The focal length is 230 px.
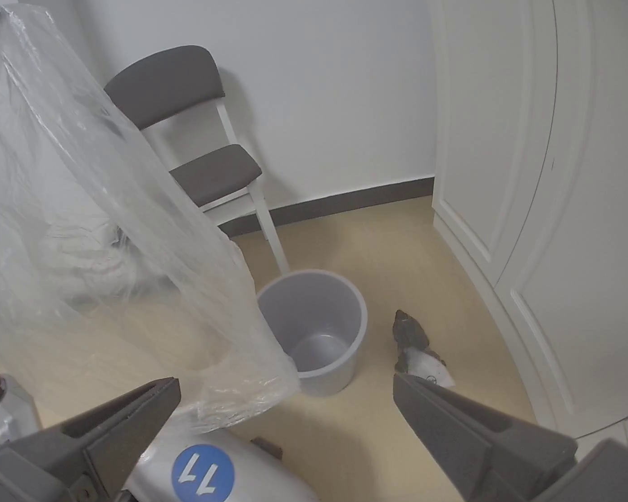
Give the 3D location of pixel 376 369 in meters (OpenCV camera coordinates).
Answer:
(0.160, 0.288, 0.529)

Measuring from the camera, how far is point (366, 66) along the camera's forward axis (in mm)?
681

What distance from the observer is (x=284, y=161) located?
0.891 metres

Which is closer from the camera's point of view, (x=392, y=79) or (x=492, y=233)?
(x=492, y=233)

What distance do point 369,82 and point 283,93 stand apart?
0.997ft

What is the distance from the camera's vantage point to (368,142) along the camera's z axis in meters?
0.867

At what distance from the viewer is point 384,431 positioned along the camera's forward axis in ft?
1.372

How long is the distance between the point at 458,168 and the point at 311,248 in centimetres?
57.3

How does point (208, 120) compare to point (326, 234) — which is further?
point (326, 234)

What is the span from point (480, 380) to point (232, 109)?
1099 mm

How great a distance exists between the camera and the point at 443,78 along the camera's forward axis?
511mm

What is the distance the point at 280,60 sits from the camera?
64.7cm

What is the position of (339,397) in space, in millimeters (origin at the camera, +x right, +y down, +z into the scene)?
(67, 343, 491)

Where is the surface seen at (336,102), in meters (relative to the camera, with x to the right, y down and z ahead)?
(0.092, -0.527, 0.760)

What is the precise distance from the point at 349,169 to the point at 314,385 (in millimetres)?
813

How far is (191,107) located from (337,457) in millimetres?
1004

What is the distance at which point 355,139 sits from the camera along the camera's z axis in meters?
0.857

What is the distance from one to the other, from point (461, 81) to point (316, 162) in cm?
58.2

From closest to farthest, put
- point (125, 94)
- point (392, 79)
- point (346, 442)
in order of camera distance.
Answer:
point (346, 442), point (125, 94), point (392, 79)

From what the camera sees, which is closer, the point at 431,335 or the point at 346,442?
the point at 346,442

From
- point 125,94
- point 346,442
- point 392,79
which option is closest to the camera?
point 346,442

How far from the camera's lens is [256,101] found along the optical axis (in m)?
0.728

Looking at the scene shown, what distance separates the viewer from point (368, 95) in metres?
0.750
